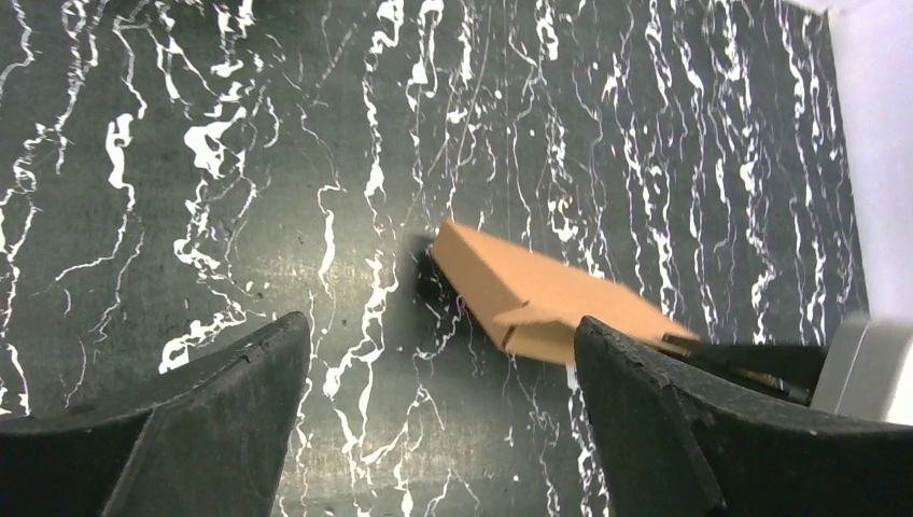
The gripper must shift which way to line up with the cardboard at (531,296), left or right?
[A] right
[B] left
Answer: A
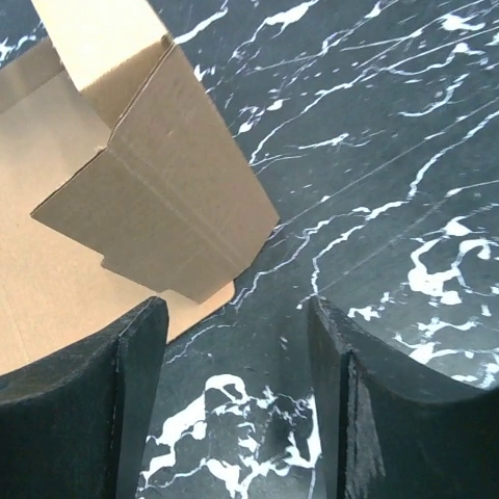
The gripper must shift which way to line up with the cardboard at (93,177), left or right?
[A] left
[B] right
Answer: A
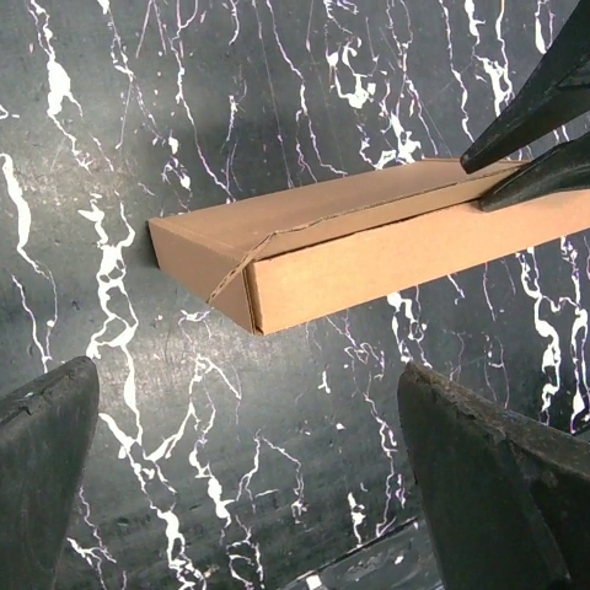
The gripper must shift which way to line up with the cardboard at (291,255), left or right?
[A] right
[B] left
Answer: A
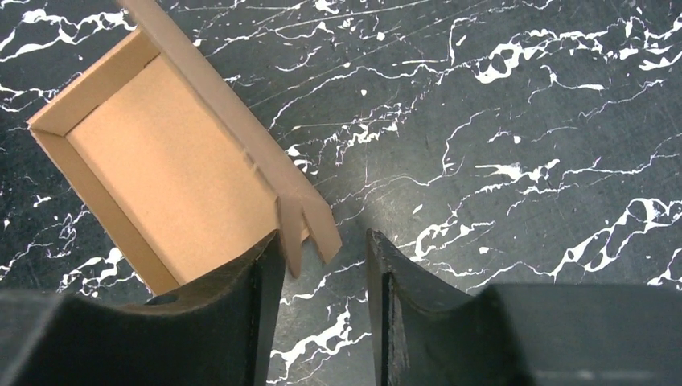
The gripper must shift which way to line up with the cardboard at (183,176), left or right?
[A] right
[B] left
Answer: B
